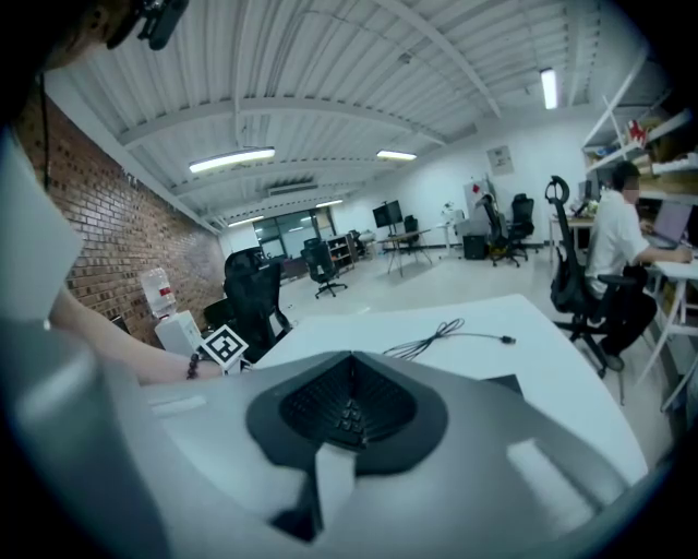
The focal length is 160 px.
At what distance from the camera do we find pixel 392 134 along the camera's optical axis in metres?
2.790

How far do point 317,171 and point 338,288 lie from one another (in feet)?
9.976

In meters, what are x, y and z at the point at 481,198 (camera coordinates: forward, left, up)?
(2.029, -2.005, 1.152)

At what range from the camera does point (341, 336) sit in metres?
0.484

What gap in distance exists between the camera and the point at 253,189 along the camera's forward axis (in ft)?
11.554

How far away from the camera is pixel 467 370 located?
246 millimetres

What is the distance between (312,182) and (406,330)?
15.937ft

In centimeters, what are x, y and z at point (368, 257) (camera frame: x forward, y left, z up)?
(535.1, -53.2, 51.0)

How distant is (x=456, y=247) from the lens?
12.203ft

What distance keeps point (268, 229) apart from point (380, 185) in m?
3.727

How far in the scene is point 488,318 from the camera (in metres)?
0.344

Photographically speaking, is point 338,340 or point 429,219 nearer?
point 338,340

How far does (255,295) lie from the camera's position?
93.5 cm

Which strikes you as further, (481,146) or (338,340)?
(481,146)

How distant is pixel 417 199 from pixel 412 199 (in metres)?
0.143

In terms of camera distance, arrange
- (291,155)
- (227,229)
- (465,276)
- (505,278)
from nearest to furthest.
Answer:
(505,278) < (465,276) < (291,155) < (227,229)

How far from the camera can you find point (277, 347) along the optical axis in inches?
19.74
